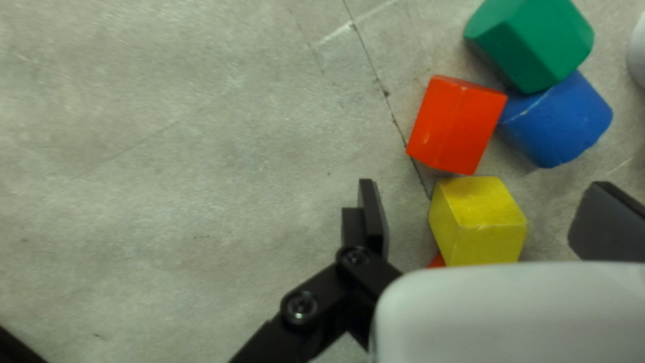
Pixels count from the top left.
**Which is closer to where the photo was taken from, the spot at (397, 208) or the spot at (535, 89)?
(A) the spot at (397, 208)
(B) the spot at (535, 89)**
(B) the spot at (535, 89)

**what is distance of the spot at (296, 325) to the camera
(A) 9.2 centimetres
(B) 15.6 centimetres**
(A) 9.2 centimetres

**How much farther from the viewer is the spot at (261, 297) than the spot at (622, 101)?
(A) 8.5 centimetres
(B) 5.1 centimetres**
(B) 5.1 centimetres

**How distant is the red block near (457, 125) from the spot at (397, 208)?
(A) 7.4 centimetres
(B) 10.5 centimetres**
(A) 7.4 centimetres

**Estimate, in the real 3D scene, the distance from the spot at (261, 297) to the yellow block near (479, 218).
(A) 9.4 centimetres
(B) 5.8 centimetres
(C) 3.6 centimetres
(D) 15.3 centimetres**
(D) 15.3 centimetres

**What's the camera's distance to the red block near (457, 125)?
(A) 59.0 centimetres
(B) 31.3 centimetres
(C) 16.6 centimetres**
(C) 16.6 centimetres

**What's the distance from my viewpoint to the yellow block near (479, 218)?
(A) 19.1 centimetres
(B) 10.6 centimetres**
(A) 19.1 centimetres

